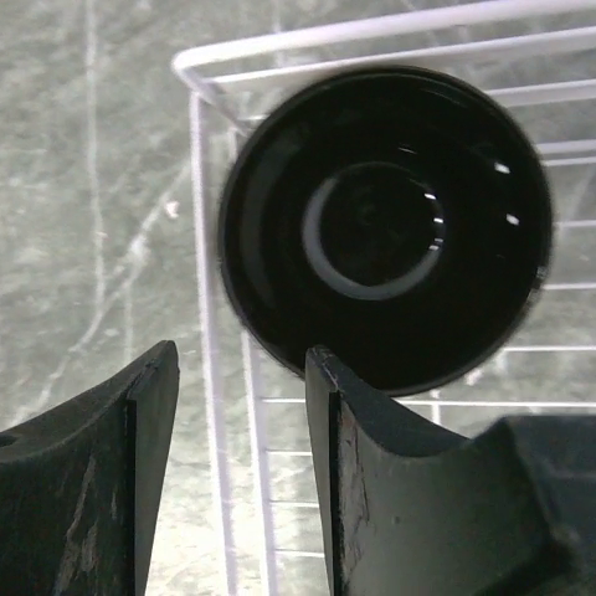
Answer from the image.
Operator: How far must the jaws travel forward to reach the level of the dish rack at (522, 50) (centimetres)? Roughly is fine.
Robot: ~8 cm
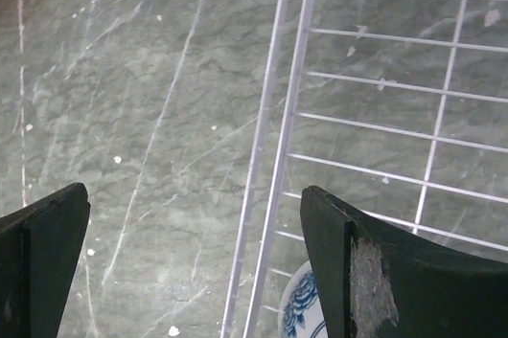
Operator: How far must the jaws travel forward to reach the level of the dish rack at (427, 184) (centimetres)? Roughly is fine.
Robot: ~6 cm
